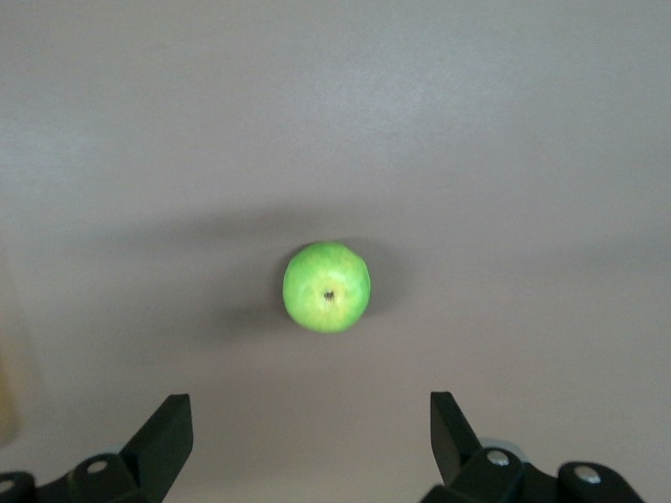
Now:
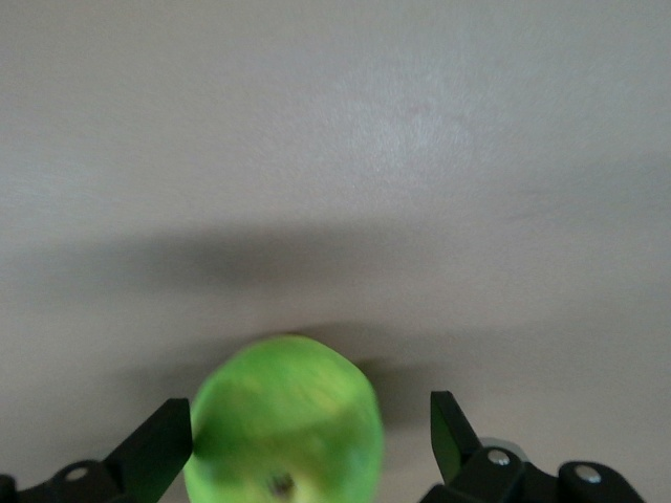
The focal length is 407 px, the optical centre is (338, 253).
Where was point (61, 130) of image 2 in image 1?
[233, 142]
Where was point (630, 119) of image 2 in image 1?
[494, 139]
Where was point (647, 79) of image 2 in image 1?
[501, 121]
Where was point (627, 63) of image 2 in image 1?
[492, 113]
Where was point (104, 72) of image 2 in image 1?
[254, 116]
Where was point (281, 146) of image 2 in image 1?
[333, 150]
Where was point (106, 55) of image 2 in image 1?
[255, 108]
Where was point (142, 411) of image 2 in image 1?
[264, 275]
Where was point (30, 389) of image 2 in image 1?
[212, 264]
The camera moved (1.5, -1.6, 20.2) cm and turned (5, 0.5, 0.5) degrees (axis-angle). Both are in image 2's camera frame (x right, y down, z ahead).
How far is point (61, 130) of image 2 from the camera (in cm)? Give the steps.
In image 1: (233, 142)
Lens distortion: small
Without the rotation = (233, 142) rotated by (-5, -0.5, -0.5) degrees = (230, 180)
Disparity in x = 230 - 61 = 169 px
Pixels from centre = 230 - 338 = -108 px
Depth = (focal length * move right - pixels from centre * move ahead) / disparity = (407 * 1.5 - (-108) * 20.2) / 169 = (610.5 - (-2181.6)) / 169 = 2792.1 / 169 = 16.5 cm
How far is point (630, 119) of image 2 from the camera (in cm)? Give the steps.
In image 1: (494, 139)
Lens distortion: small
Without the rotation = (494, 139) rotated by (-5, -0.5, -0.5) degrees = (486, 175)
Disparity in x = 486 - 630 = -144 px
Pixels from centre = 486 - 338 = 148 px
Depth = (focal length * move right - pixels from centre * move ahead) / disparity = (407 * 1.5 - 148 * 20.2) / (-144) = (610.5 - 2989.6) / (-144) = -2379.1 / (-144) = 16.5 cm
